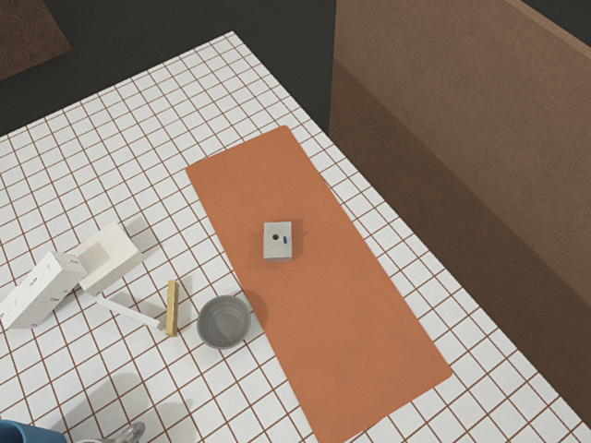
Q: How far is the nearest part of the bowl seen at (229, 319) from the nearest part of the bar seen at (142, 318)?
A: 57 mm
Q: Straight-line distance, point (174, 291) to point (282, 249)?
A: 181 mm
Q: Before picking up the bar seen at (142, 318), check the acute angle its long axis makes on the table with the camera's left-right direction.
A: 22°
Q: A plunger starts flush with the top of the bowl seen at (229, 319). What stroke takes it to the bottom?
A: 23 mm
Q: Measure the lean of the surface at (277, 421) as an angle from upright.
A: 90°
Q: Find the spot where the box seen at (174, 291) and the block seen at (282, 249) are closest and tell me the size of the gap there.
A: 144 mm
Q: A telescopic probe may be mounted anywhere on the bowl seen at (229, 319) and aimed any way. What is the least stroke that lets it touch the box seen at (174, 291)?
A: 37 mm
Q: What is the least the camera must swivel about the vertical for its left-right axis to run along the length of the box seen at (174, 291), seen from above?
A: 85°
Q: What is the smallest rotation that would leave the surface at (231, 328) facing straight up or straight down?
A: 1°
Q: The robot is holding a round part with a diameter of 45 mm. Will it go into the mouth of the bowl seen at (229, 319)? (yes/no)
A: yes
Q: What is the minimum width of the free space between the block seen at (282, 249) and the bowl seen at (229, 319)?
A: 76 mm
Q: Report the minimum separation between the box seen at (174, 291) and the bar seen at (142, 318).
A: 9 mm
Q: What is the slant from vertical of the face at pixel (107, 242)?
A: 90°
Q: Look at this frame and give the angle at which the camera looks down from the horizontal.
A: 63°
